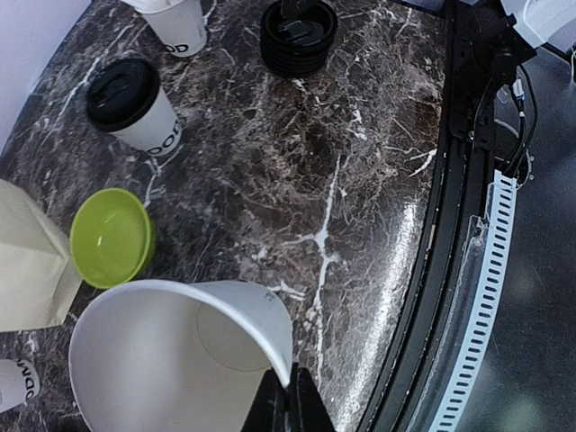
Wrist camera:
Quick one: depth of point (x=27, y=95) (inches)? 17.5 inches
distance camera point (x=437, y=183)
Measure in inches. 13.5 inches
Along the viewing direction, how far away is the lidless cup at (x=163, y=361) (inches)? 5.6 inches
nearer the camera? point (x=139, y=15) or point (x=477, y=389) point (x=477, y=389)
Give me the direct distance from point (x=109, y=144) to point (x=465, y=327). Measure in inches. 20.6 inches
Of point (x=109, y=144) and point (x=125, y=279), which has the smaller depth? point (x=125, y=279)
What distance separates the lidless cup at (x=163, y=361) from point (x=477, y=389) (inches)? 14.1 inches
